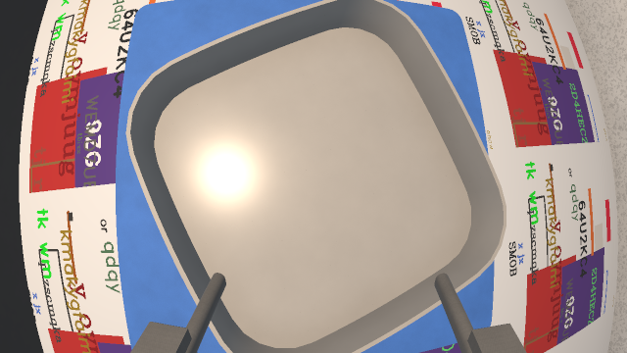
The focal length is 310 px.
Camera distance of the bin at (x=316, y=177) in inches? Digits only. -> 11.8
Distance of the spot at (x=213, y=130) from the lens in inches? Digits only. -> 11.6
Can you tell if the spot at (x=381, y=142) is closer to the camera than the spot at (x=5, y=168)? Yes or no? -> Yes
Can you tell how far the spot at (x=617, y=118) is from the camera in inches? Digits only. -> 13.6
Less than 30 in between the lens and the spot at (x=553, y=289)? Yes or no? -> Yes
